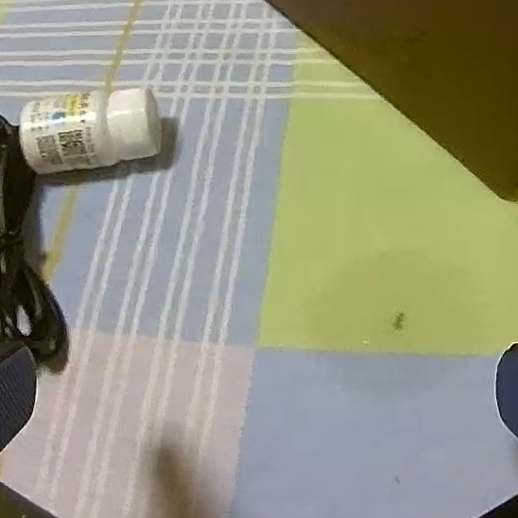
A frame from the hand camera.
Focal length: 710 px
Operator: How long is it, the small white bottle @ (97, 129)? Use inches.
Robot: about 2.0 inches
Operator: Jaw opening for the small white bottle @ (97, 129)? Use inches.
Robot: about 1.1 inches
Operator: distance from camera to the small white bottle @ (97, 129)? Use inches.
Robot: about 9.5 inches
